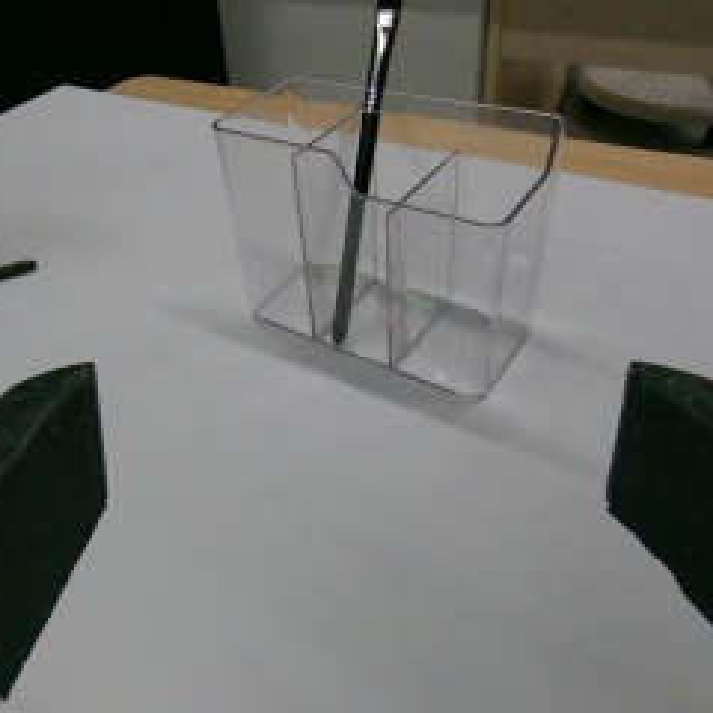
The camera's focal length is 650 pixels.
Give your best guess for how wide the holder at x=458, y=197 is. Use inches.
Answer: 5.1 in
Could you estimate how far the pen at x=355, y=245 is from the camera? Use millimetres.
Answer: 253 mm or so.
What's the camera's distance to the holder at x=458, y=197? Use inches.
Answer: 11.0 in, roughly.
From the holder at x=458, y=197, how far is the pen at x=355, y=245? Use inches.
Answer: I get 2.4 in.
